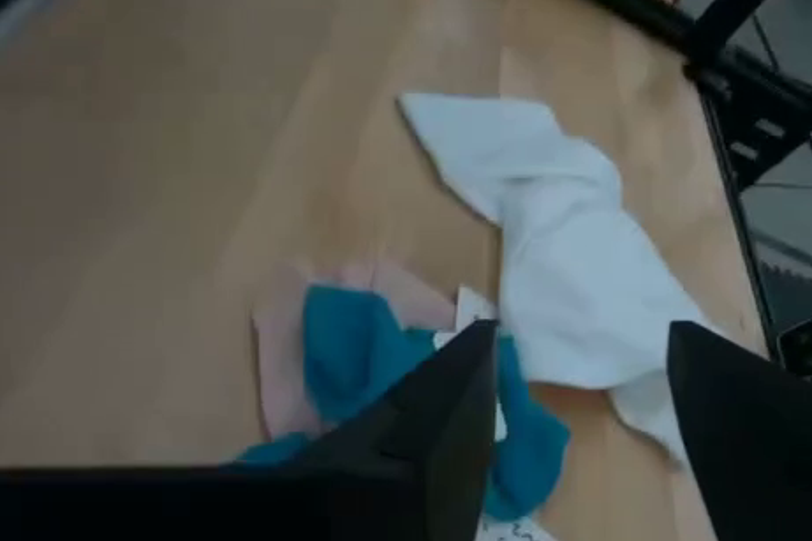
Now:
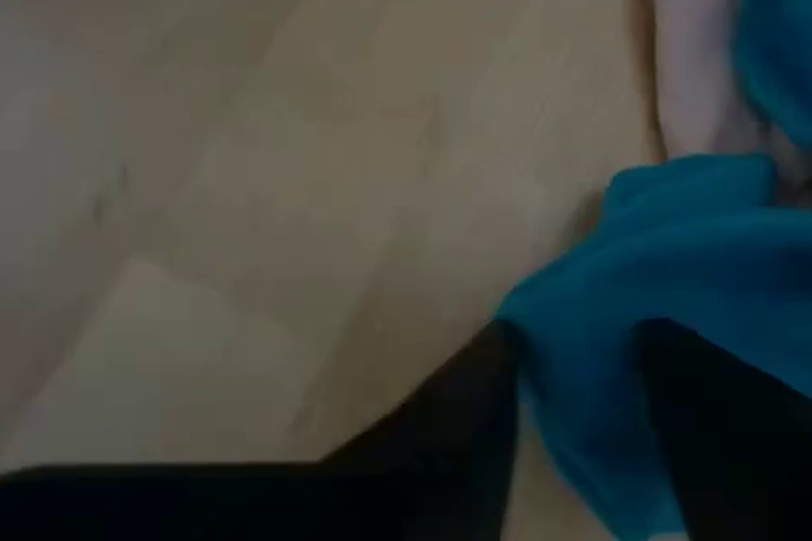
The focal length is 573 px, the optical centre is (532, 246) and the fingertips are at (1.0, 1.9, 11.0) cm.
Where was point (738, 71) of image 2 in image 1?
[305, 378]
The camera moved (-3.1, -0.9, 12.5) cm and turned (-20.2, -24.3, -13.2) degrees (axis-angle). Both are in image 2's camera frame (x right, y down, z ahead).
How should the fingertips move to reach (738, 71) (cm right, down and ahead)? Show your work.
In image 1: (305, 378)
Lens distortion: small
With the camera's turn undone = (305, 378) rotated by (20.2, 24.3, 13.2) degrees = (561, 146)
Disparity in x = 561 − 738 = -177 px
Pixels from centre = 561 − 532 = 29 px
Depth = (focal length × move right − pixels from centre × move ahead) ÷ disparity = (573 × (-3.1) − 29 × 12.5) ÷ (-177) = (-1776.3 − 362.5) ÷ (-177) = -2138.8 ÷ (-177) = 12.1 cm
Right of the camera = (x − centre x) × depth ÷ focal length = (738 − 532) × 12.1 ÷ 573 = 4.4 cm
Down from the camera = (y − centre y) × depth ÷ focal length = (71 − 246) × 12.1 ÷ 573 = -3.7 cm
From the fingertips = (right, down, depth) − fingertips = (4.4, -3.7, 12.1) − (1.0, 1.9, 11.0) = (3.4, -5.6, 1.1) cm
Is that point where the fingertips would close? no
